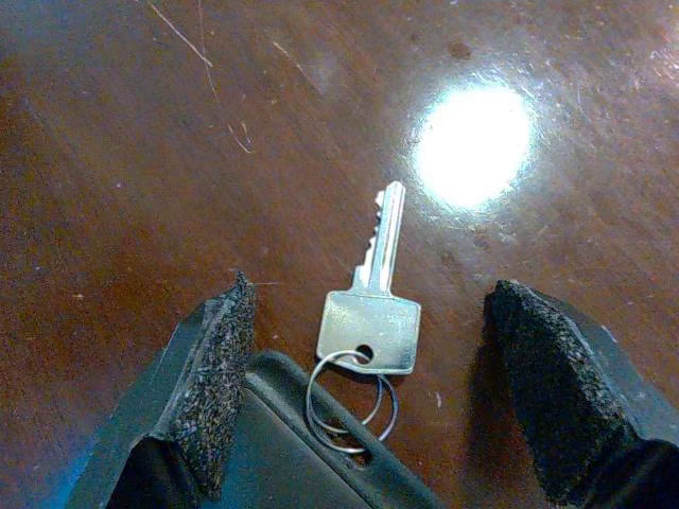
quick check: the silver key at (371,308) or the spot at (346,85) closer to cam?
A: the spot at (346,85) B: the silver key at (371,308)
B
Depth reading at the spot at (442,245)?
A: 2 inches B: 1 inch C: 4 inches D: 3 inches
C
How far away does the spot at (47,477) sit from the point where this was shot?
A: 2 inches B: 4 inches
B
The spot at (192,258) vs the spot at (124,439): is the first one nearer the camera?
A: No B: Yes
A
